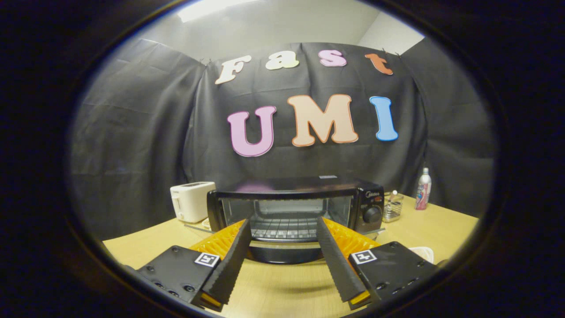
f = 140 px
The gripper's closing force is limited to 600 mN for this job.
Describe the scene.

A gripper with two black and yellow fingers faces a black toaster oven on a light wooden table. A white appliance sits to the left and a bottle stands to the right. Behind them, a dark curtain carries large colourful letters.

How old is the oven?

I can't tell the oven's age from this photo.

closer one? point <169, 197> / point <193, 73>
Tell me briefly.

Closer: point <169, 197>

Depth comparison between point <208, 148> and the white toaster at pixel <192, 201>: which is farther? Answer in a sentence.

Point <208, 148> is farther.

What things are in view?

I can see a black toaster oven, a white appliance, a bottle, colourful letters on a dark curtain, a wooden table and two gripper fingers.

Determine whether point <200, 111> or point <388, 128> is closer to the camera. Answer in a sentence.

Point <388, 128> is the nearer one.

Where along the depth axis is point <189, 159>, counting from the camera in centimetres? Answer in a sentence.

That's 77.9 cm.

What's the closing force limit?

The closing force limit is 600 mN.

